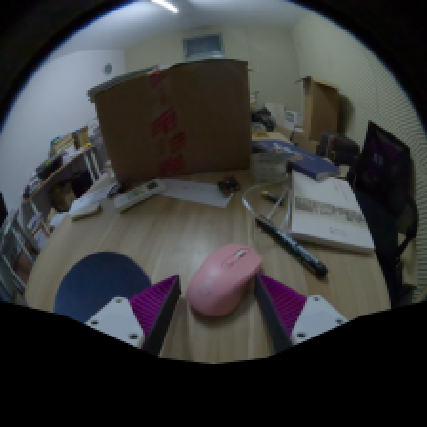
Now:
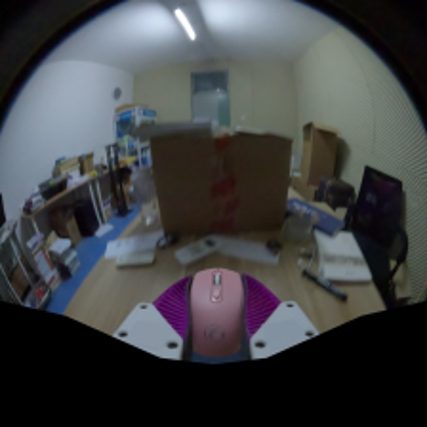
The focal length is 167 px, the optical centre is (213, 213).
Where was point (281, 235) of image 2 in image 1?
[245, 175]
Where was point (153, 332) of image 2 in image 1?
on the gripper
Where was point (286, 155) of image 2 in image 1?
[239, 78]
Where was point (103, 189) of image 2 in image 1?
[100, 157]
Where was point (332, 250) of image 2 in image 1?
[313, 196]
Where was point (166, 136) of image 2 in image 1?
[108, 88]
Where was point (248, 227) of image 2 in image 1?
[204, 167]
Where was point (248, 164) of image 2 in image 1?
[190, 93]
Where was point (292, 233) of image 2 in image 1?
[257, 171]
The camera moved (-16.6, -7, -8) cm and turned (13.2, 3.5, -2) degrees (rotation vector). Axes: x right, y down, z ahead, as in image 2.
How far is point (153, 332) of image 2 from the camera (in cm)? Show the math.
Same point in image 1: it moves with the camera, so can't triangulate
Depth by eye: about 6.8 cm
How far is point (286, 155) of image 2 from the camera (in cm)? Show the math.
Same point in image 1: (239, 78)
Lens distortion: too large to triangulate
Depth by eye: about 44.4 cm
